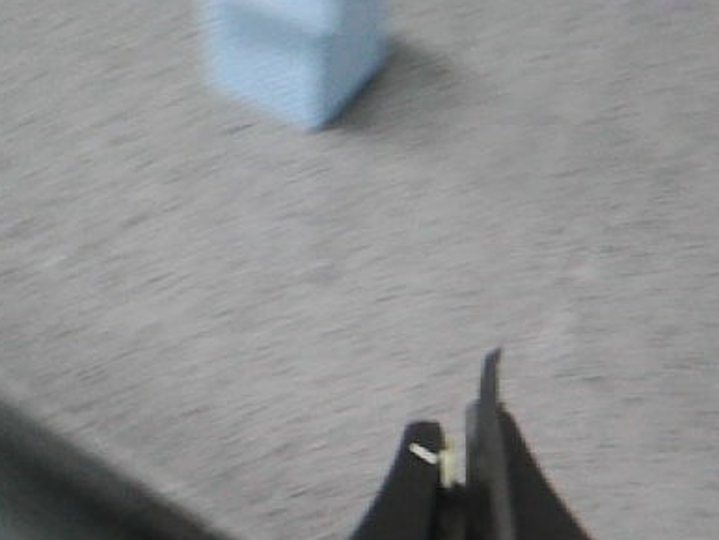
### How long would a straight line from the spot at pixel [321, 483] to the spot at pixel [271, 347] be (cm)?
5.9 centimeters

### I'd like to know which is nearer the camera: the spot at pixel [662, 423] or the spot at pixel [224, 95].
The spot at pixel [662, 423]

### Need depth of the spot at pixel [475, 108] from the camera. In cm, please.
44.1 centimeters

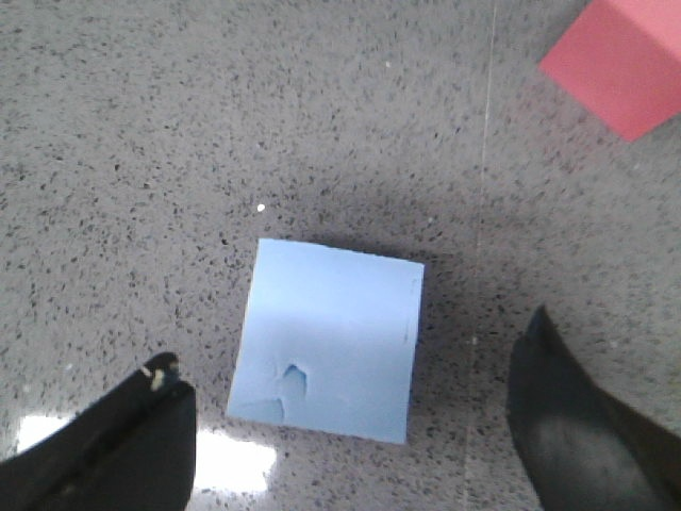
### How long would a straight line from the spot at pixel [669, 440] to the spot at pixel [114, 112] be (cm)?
24.9 centimeters

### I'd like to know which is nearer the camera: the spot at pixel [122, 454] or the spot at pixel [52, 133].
The spot at pixel [122, 454]

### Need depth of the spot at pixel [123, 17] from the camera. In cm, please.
26.1 centimeters

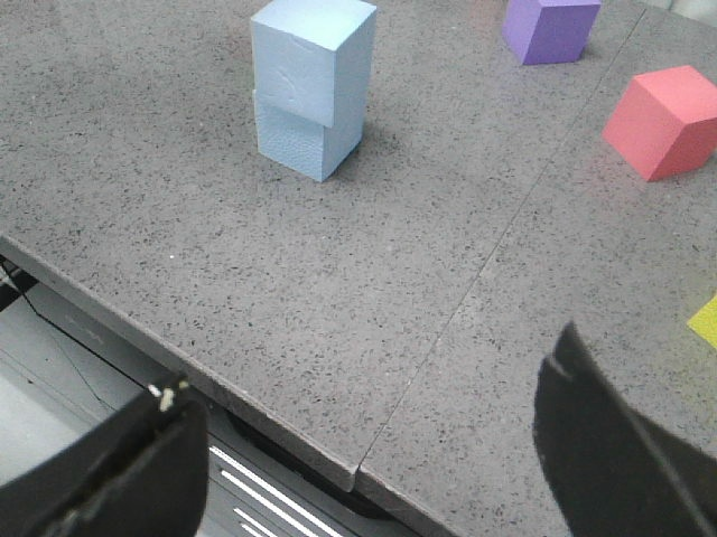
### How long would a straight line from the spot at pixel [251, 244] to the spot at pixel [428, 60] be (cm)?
27.6 centimeters

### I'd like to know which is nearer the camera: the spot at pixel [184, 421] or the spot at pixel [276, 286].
The spot at pixel [184, 421]

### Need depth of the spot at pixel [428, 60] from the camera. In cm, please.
53.5 centimeters

